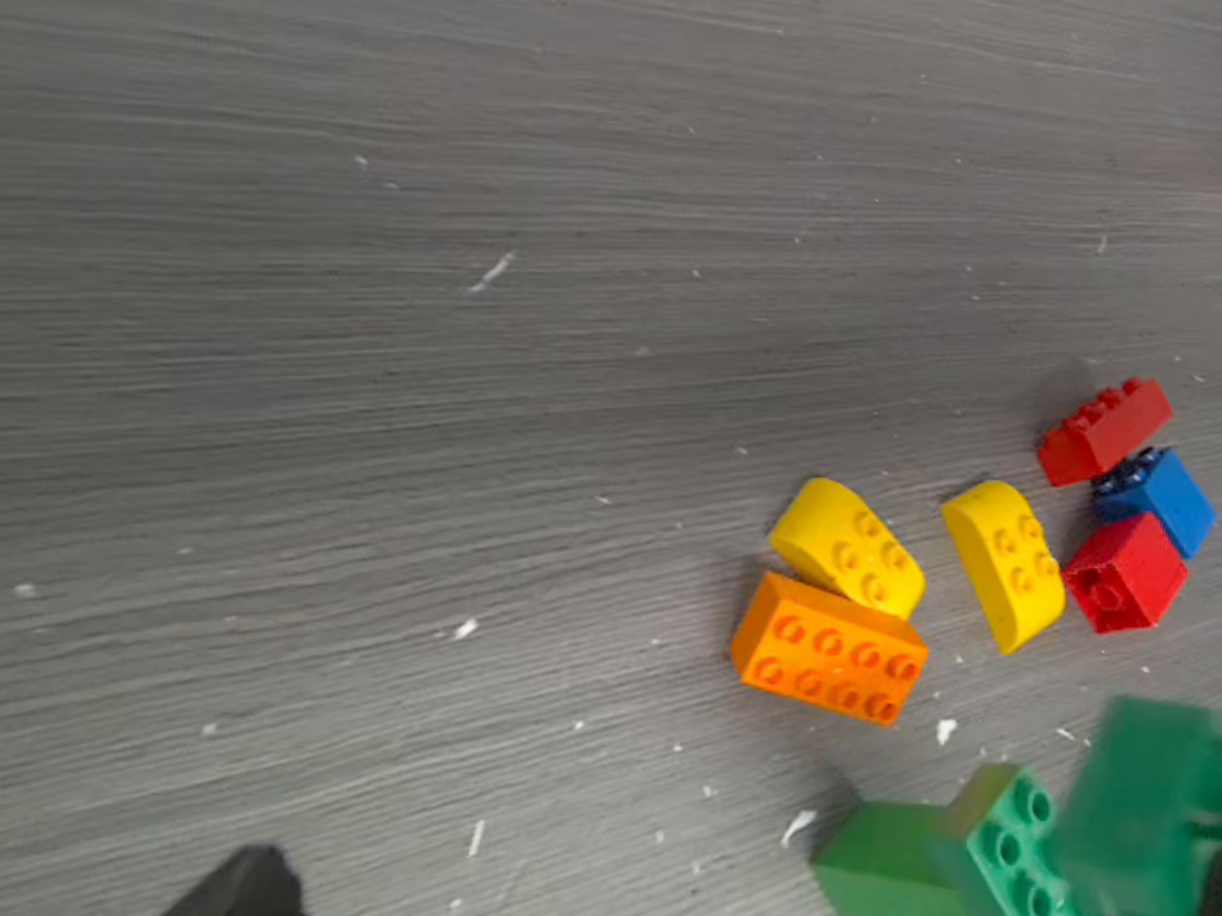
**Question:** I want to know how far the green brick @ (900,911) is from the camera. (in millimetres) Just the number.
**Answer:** 294

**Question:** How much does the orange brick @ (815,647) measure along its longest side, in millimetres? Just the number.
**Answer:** 66

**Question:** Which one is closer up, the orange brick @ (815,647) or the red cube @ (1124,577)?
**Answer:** orange brick

